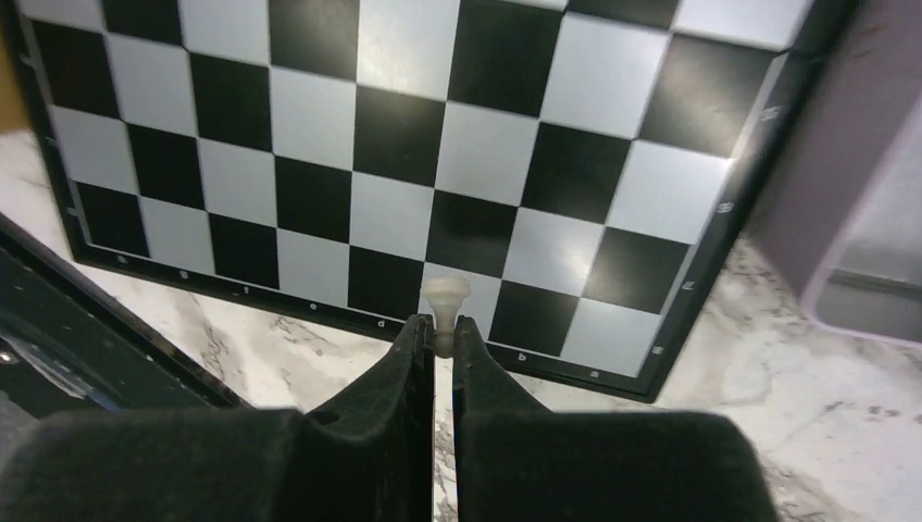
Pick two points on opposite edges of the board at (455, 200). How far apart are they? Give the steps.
Real span ≈ 28.2 cm
Edges: (58, 200), (750, 200)
Span in the image = 750 − 58 = 692 px
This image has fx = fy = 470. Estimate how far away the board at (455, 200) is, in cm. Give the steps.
Depth = focal length × real span / span in the image = 470 × 28.2 / 692 = 19.2 cm
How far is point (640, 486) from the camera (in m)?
0.030
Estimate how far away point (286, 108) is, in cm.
16.9
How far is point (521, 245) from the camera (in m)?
0.179
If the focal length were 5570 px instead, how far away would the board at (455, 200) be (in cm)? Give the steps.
Depth = focal length × real span / span in the image = 5570 × 28.2 / 692 = 227.0 cm
